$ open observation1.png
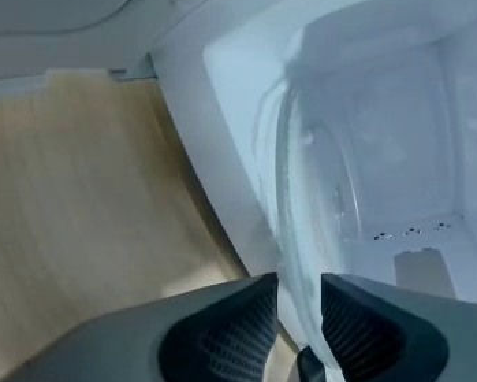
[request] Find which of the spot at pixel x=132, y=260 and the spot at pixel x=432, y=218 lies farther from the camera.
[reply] the spot at pixel x=432, y=218
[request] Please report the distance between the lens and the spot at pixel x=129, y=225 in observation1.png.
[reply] 9.6cm
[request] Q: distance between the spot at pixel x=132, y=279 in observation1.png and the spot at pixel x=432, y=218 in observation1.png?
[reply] 40.2cm
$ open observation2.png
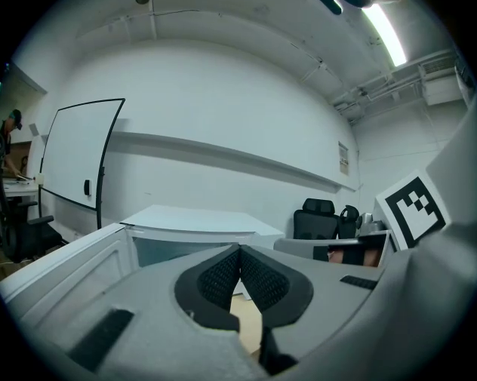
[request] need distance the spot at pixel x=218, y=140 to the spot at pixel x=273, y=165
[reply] 62.4cm
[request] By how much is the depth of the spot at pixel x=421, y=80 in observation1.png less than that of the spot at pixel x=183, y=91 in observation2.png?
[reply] 61.7cm
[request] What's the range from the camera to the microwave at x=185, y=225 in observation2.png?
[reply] 27.6cm
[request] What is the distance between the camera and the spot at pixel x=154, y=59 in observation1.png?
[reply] 8.2cm
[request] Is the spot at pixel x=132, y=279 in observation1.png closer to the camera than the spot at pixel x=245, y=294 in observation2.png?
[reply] yes
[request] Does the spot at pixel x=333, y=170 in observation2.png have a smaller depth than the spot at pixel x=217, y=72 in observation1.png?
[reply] no
